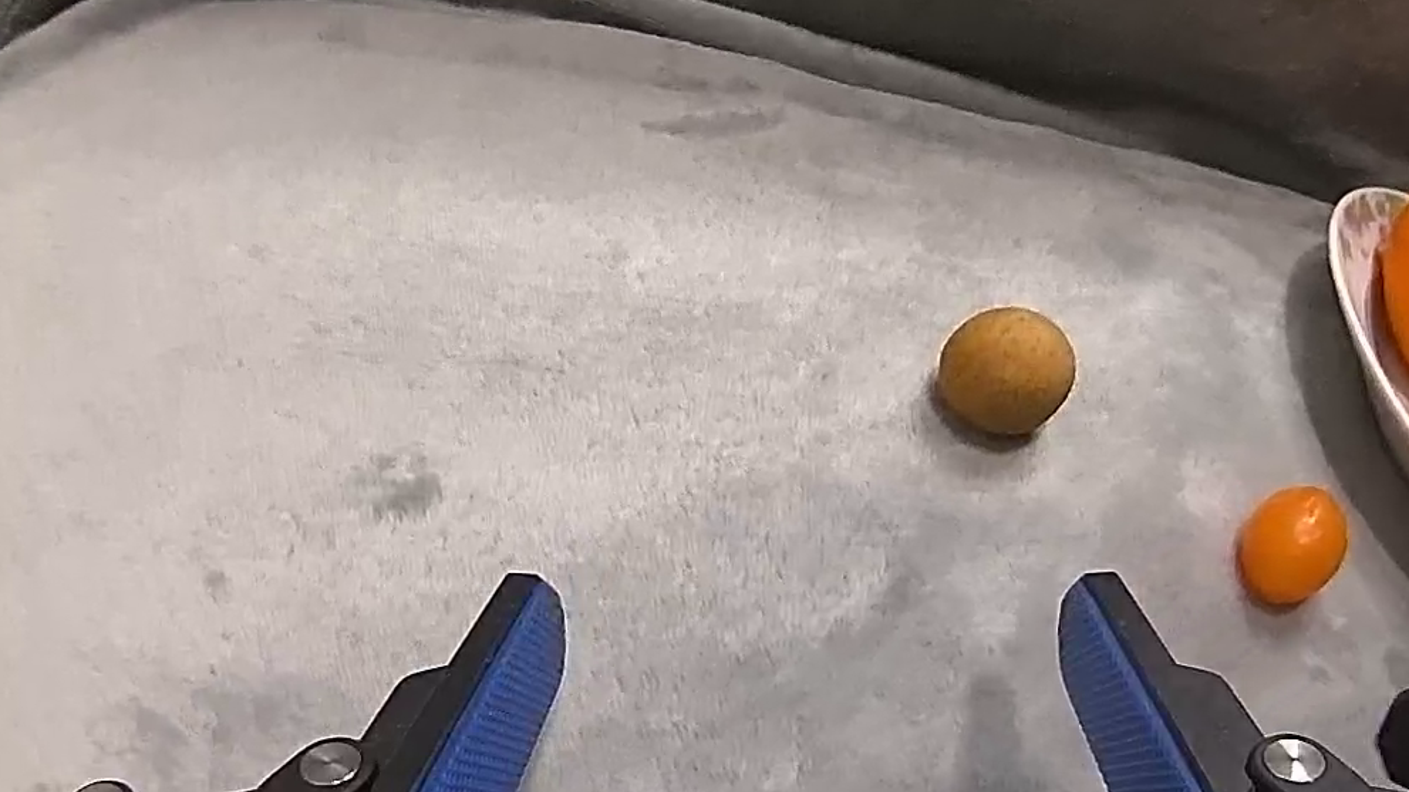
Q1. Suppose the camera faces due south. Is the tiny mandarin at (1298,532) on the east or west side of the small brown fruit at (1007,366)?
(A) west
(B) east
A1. (A) west

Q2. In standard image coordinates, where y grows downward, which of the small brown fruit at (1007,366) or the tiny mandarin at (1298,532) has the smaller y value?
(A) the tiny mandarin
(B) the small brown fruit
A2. (B) the small brown fruit

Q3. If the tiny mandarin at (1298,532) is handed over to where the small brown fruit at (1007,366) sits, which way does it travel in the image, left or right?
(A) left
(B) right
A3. (A) left

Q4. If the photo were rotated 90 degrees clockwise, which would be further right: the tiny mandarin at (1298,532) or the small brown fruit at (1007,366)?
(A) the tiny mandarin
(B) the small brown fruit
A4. (B) the small brown fruit

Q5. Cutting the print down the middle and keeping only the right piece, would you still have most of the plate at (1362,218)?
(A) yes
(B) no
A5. (A) yes

